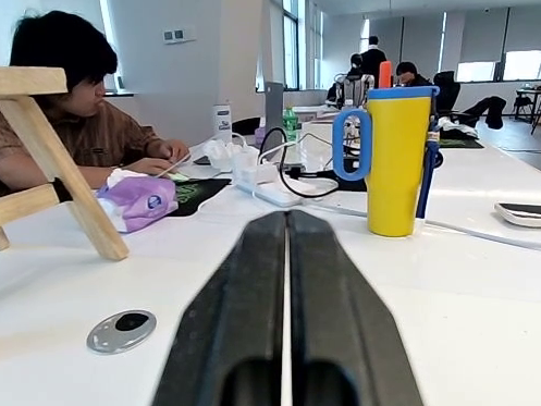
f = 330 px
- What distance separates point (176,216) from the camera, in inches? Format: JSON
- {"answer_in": 24.4}
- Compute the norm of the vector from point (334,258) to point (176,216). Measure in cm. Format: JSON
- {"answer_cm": 58.1}
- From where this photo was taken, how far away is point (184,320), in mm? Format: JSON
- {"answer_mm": 63}
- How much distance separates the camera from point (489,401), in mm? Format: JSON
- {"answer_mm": 218}
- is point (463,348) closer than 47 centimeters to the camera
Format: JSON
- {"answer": true}
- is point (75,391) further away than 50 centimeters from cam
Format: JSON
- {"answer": false}
